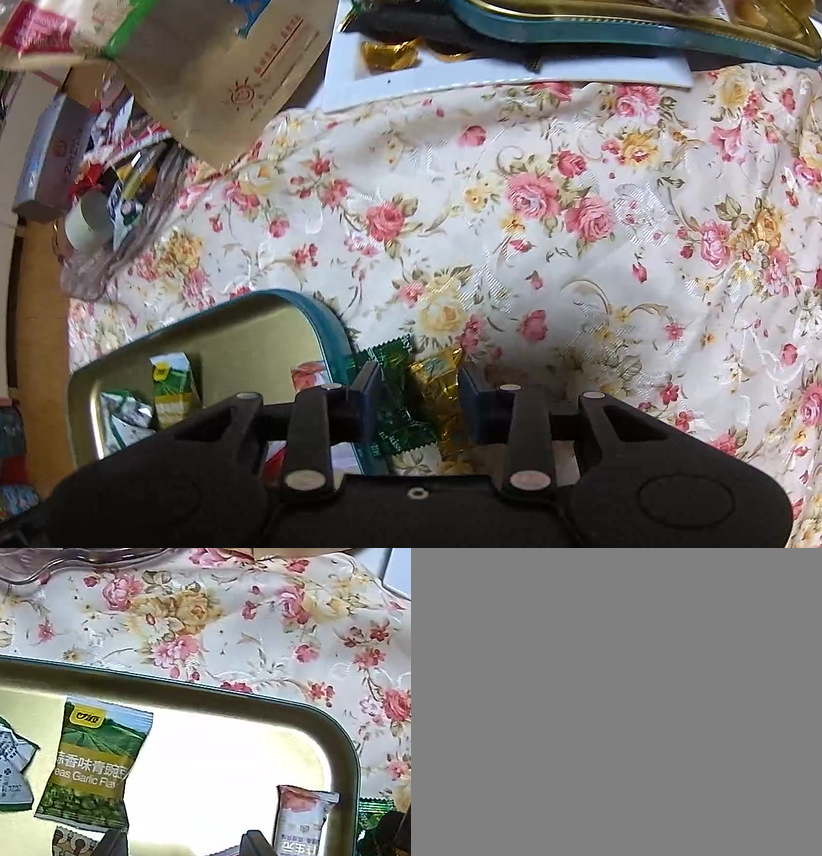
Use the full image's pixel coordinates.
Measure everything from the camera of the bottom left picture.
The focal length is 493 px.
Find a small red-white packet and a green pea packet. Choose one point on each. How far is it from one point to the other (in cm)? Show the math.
Small red-white packet: pixel (302, 825), depth ≈ 27.1 cm
Green pea packet: pixel (91, 770), depth ≈ 26.9 cm
Gap across the image ≈ 12.3 cm
Depth gap = 27.1 - 26.9 = 0.2 cm
Total distance = √(gap across the image² + depth gap²) = √(12.3² + 0.2²) = 12.3 cm
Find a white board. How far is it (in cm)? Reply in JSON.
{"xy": [404, 561], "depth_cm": 31.5}
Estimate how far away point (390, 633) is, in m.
0.29
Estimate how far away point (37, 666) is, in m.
0.28
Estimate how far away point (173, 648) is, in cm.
30.3
